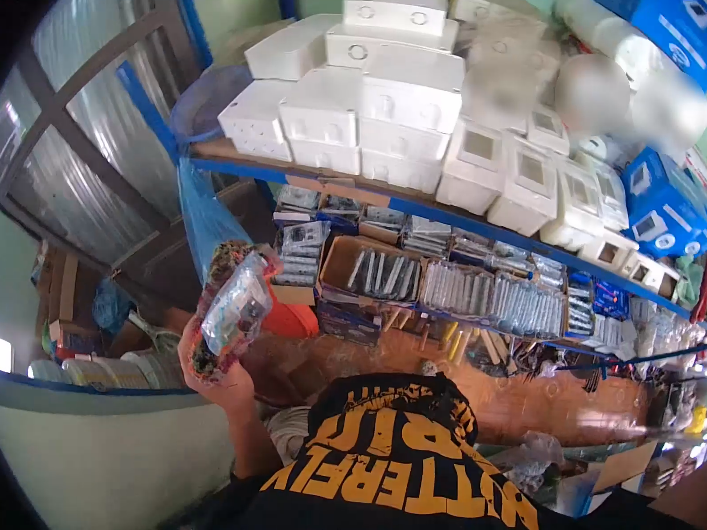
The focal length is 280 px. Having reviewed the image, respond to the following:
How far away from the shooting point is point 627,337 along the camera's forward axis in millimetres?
611

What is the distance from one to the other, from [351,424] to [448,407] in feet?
0.674

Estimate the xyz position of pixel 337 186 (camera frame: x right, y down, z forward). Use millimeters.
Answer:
(-21, -100, 346)

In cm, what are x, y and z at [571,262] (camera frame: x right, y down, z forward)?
(32.1, -0.4, 31.4)

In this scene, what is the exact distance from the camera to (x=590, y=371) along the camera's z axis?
1063 millimetres

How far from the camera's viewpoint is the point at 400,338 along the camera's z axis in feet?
4.835

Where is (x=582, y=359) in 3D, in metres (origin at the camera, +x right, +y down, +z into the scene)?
(1.278, 0.540, 1.085)

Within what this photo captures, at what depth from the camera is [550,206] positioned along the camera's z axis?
0.252 metres

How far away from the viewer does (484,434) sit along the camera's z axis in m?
1.236

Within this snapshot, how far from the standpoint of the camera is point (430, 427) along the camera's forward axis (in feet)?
1.082

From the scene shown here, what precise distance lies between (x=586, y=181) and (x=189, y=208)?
68.4 centimetres

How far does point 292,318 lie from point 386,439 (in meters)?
0.910

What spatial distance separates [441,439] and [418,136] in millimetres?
369

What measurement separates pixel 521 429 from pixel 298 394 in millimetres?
1329

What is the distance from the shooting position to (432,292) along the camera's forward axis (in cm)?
76.4

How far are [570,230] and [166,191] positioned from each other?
50.57 inches

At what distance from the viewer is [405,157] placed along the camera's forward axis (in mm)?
293

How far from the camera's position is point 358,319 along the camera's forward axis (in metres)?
1.221
